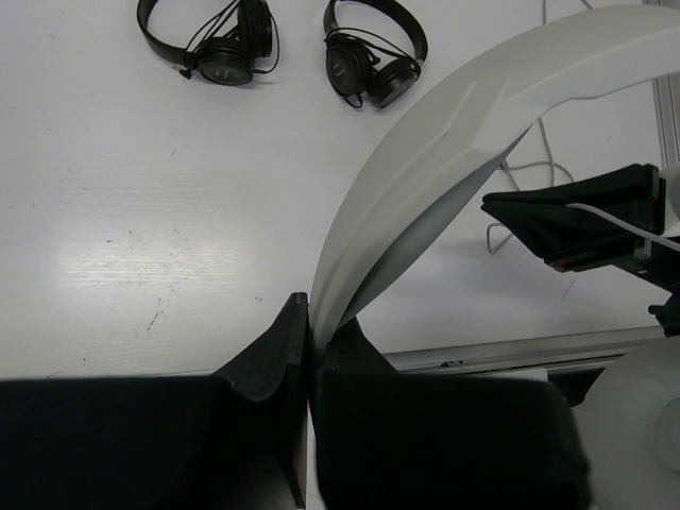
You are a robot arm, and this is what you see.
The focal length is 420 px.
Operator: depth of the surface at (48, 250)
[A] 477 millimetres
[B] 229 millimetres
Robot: A
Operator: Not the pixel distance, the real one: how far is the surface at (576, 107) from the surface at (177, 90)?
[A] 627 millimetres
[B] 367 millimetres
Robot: A
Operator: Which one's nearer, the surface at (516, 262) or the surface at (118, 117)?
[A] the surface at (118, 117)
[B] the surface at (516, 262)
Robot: A
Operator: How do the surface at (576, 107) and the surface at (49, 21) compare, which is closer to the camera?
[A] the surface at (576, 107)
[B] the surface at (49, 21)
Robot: B
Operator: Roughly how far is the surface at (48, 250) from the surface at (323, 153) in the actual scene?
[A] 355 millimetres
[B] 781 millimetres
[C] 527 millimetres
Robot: A
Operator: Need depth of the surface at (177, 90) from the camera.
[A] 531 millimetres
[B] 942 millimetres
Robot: A
